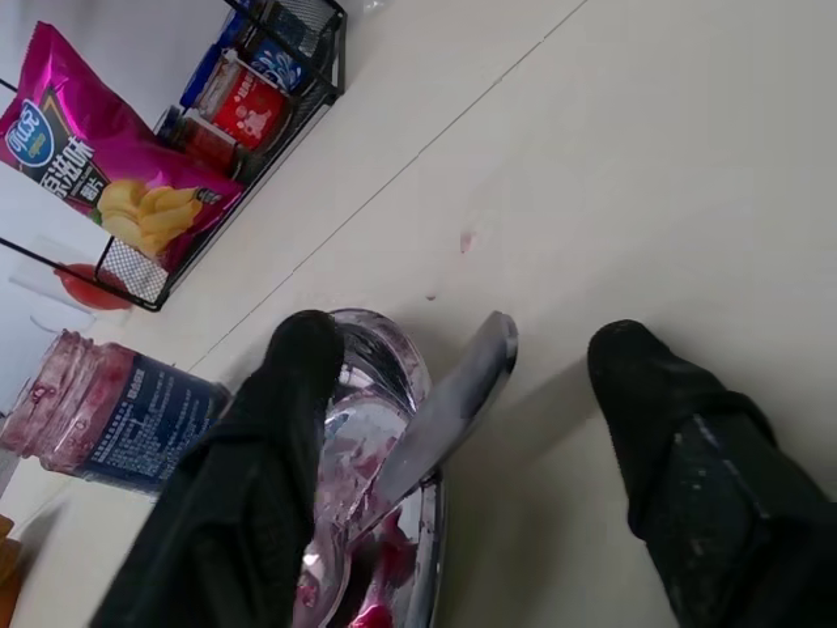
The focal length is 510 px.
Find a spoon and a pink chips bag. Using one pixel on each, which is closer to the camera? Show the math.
Spoon: at (442, 421), depth ≈ 9.2 cm
Pink chips bag: at (71, 134), depth ≈ 42.1 cm
Comparison: 9.2 < 42.1
Closer to the camera: spoon
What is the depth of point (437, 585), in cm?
9.5
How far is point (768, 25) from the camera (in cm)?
11.5
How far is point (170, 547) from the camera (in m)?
0.060
